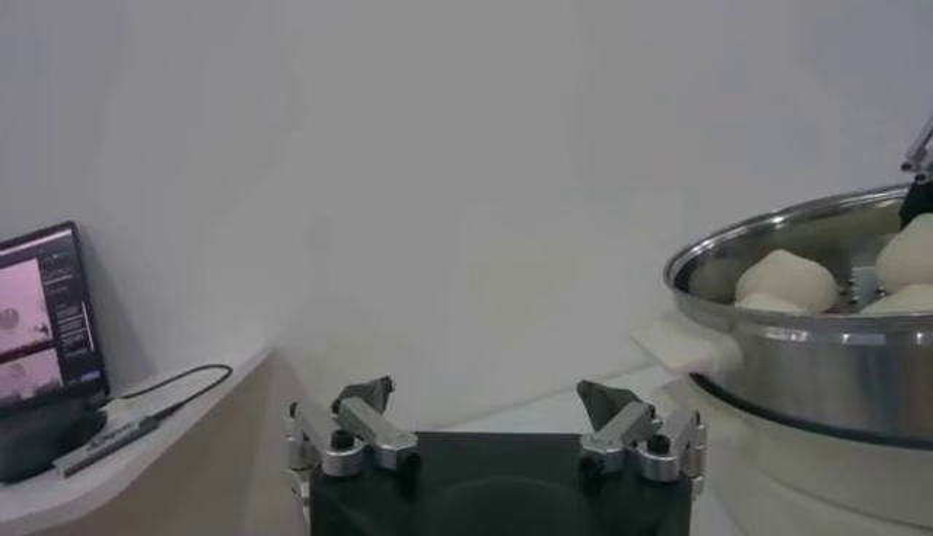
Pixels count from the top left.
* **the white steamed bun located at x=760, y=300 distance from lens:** 41.3 centimeters
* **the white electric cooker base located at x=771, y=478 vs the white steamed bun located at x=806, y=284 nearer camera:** the white electric cooker base
